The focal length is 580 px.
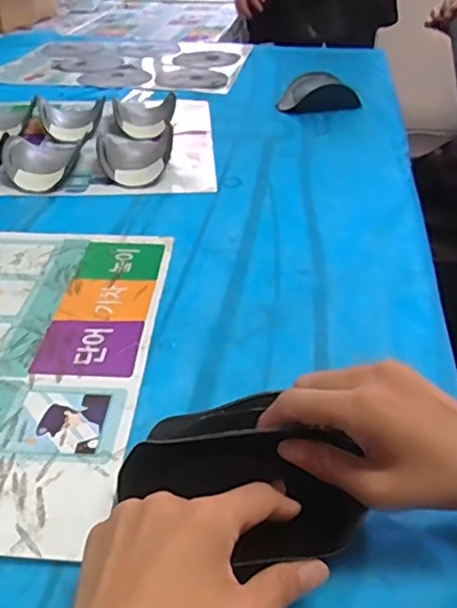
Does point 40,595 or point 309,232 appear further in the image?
point 309,232

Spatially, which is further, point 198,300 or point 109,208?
point 109,208

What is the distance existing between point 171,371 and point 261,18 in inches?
74.34

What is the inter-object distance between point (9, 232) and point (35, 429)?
1.029 ft

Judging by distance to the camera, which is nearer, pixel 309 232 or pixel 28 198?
pixel 309 232

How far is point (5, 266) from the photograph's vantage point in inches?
23.94

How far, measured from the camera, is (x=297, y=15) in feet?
6.41

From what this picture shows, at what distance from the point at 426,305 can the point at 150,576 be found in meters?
0.38

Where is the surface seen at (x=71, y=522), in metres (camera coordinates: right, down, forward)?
(-0.097, 0.136, 0.360)

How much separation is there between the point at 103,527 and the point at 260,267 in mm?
358

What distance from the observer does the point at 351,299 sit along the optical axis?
1.837 feet

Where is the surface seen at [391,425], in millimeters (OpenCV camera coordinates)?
(83, 62, 301)

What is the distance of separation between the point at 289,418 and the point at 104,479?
0.14 metres

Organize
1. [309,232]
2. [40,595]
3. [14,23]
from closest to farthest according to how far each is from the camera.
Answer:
[40,595], [309,232], [14,23]

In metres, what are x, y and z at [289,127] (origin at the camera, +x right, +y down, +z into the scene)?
(0.103, -0.299, 0.981)

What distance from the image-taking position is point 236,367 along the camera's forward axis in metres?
0.48

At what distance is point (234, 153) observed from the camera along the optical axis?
0.89 meters

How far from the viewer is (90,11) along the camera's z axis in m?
2.04

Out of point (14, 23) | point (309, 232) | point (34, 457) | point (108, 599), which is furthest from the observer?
point (14, 23)

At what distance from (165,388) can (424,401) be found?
215mm

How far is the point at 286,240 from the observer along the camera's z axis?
2.145 ft

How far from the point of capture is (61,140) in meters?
0.91

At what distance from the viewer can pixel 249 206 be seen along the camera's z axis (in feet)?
2.42
